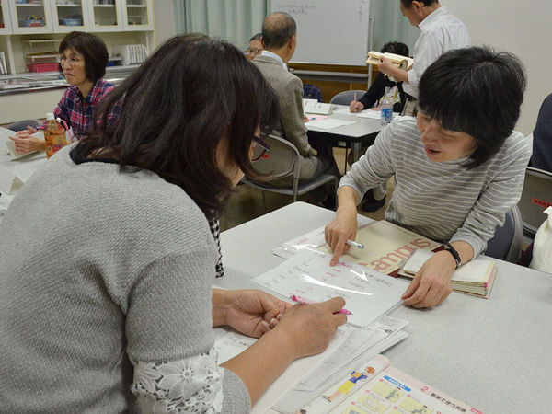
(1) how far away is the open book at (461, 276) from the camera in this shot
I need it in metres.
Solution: I'd estimate 1.4 m.
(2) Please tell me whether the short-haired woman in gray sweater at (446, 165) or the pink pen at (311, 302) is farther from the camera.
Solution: The more distant is the short-haired woman in gray sweater.
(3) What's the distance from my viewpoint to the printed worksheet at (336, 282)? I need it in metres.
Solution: I'd estimate 1.4 m.
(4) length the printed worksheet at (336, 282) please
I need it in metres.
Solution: Approximately 0.3 m.
